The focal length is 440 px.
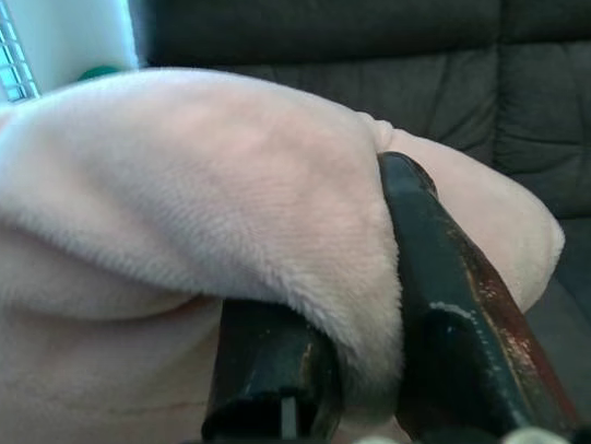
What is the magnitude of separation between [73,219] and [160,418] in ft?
0.12

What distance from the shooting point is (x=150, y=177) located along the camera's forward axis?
5.8 cm

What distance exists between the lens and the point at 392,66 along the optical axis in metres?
0.85

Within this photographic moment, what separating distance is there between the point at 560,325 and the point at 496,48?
54.8cm

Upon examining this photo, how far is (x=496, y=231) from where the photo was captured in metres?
0.09

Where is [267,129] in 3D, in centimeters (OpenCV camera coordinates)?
(-0.4, -1.3, 6.3)

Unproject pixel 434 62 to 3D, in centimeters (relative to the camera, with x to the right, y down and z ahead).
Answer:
(27.1, -31.1, 85.0)

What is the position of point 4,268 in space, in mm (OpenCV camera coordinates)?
(-42, 7, 63)

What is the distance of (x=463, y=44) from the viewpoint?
0.84 m

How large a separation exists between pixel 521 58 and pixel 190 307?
953mm

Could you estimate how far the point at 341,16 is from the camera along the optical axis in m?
0.81

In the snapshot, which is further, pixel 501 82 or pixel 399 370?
pixel 501 82

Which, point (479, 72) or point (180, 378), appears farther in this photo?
point (479, 72)

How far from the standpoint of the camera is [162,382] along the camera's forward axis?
0.237 feet

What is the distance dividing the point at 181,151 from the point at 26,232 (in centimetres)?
2.5

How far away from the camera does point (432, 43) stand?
2.743 feet

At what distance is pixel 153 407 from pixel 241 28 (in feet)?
2.84

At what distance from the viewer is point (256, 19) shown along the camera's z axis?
828mm

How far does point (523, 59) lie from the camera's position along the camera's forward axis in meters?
0.84

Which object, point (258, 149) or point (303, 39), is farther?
point (303, 39)
